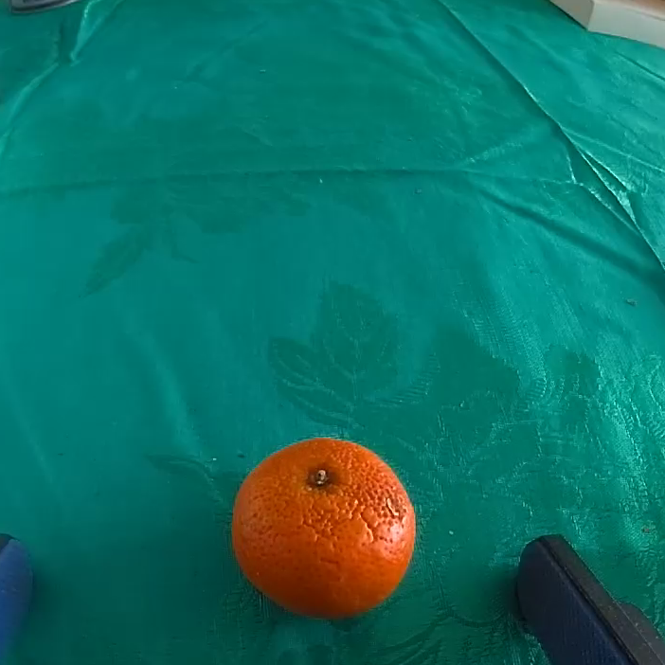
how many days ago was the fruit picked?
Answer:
Can't tell from a photo when it was picked.
Please estimate how far the orange mandarin at (x=324, y=528) lies from the green tablecloth at (x=278, y=223). Measure in mm. A rough figure will do. Reply in plain English.
Answer:
I get 110 millimeters.
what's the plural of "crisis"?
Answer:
The plural of "crisis" is "crises".
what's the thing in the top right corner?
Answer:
A pale, cream-colored object with a straight edge, only partly visible
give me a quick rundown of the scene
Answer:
A single orange citrus fruit sits on a creased green cloth with a faint leaf pattern, between two dark gripper fingers at the bottom edges. A pale object is cut off at the top right, and a bit of something grey shows at the top left.
With the gripper opened to 60 millimeters, will the orange mandarin at (x=324, y=528) fit between the fingers?
Answer:
yes
